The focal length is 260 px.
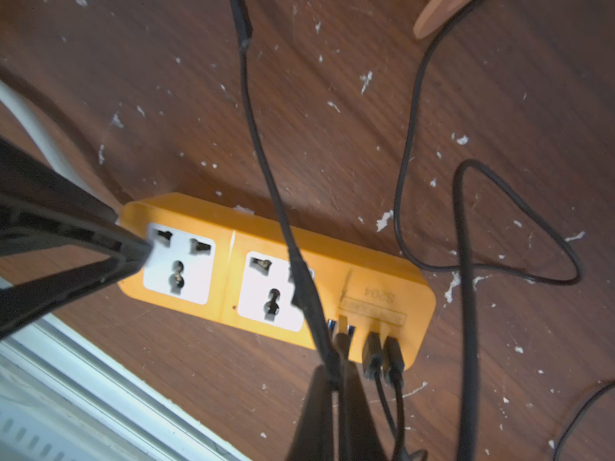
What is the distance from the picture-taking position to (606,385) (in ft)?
0.498

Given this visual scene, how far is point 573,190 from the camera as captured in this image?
129 mm

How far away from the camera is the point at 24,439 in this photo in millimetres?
221

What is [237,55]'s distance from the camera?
13.6 cm

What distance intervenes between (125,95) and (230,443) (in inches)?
9.09

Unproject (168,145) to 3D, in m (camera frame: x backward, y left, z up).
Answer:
(-0.150, 0.077, 0.044)

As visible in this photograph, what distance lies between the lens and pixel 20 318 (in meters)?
0.092

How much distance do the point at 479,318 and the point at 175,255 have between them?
0.573ft

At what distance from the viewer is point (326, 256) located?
0.410 ft

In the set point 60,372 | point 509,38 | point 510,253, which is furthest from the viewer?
point 60,372

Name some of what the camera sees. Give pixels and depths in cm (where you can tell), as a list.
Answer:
- black USB plug (341, 343)
- power strip (277, 271): 12.5 cm

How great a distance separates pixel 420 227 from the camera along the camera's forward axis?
0.470ft

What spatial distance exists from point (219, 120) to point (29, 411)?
260 mm

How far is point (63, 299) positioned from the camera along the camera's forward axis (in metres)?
0.106

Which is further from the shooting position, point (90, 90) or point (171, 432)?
point (171, 432)

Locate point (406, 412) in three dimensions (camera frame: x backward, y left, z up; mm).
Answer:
(-173, -68, -116)

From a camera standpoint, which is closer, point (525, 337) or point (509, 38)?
point (509, 38)

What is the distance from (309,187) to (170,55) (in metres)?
0.097
